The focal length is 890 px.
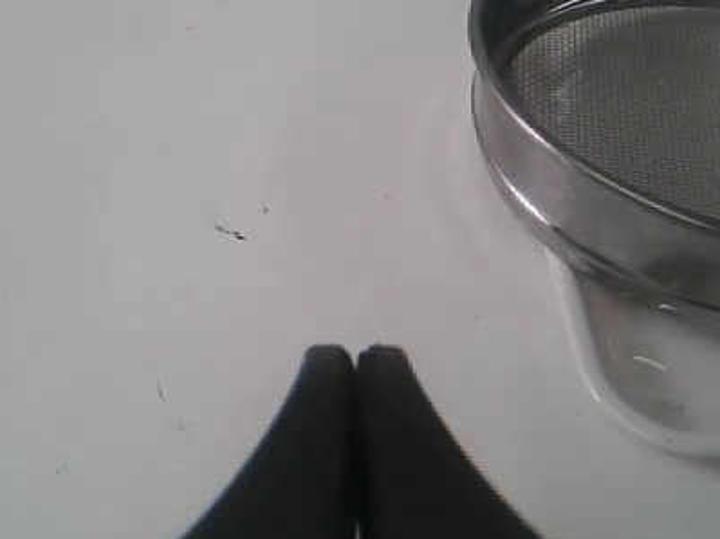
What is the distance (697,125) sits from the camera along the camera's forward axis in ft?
1.124

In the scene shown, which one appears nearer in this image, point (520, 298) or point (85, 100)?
point (520, 298)

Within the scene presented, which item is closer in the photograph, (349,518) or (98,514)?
(349,518)

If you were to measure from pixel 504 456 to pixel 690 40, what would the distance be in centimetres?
21.1

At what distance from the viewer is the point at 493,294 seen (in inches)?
11.80

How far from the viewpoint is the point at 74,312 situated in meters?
0.302

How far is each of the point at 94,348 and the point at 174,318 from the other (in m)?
0.027

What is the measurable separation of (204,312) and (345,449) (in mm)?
214

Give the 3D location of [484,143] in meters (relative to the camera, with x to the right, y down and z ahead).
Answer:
(0.046, -0.047, 0.327)

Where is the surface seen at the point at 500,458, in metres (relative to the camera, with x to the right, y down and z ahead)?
(0.040, 0.053, 0.259)

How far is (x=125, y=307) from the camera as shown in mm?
302

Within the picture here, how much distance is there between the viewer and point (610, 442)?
26.1 centimetres

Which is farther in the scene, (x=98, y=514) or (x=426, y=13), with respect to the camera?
(x=426, y=13)

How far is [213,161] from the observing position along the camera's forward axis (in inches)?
13.86

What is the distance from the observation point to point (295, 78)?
1.271 feet

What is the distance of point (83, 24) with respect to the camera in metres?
0.426

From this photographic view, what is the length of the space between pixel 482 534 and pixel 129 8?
409 mm

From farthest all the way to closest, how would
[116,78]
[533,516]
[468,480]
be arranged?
[116,78]
[533,516]
[468,480]

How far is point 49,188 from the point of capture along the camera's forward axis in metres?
0.346

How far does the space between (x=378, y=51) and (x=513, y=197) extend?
12.8cm

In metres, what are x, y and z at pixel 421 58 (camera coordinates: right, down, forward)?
(0.028, -0.095, 0.393)

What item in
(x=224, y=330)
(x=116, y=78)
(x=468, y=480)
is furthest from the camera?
(x=116, y=78)
